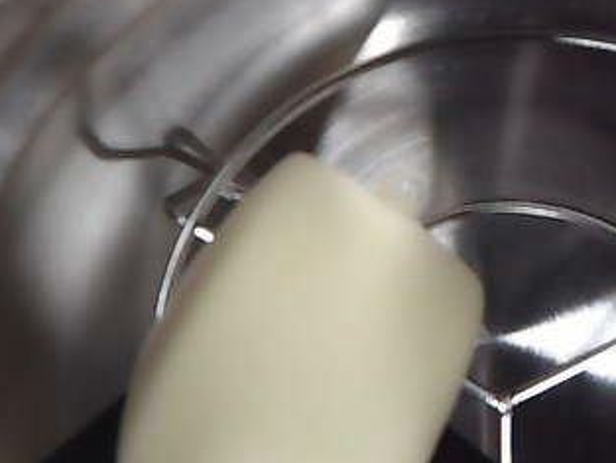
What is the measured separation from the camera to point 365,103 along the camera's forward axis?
13.9cm

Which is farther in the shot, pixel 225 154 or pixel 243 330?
pixel 225 154

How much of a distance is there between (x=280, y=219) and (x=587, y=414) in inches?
3.31

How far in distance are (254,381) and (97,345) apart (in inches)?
1.92

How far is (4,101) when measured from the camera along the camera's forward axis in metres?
0.094

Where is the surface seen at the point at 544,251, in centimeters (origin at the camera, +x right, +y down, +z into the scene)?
(3.8, 0.3, 14.7)

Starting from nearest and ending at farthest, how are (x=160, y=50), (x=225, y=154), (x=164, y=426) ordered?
(x=164, y=426) < (x=160, y=50) < (x=225, y=154)

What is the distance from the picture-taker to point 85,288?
0.133 metres

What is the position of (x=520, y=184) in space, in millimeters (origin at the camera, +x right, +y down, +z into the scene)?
(34, -8, 143)

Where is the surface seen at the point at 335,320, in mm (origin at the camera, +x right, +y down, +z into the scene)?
(3, 10, 96)

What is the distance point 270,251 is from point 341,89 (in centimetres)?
4.9

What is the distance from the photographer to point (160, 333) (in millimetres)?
95

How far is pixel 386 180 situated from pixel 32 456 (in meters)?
0.068

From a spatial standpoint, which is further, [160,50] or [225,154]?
[225,154]

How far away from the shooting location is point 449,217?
0.474 feet

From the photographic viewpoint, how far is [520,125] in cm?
14.1

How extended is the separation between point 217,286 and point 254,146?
0.142 feet

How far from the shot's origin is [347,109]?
0.456 feet

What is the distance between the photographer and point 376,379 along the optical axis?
0.298ft

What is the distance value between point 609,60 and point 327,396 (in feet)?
0.246

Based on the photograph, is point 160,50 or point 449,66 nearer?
point 160,50

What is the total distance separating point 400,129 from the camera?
0.140 m

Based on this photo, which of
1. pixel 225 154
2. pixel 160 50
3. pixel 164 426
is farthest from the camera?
pixel 225 154
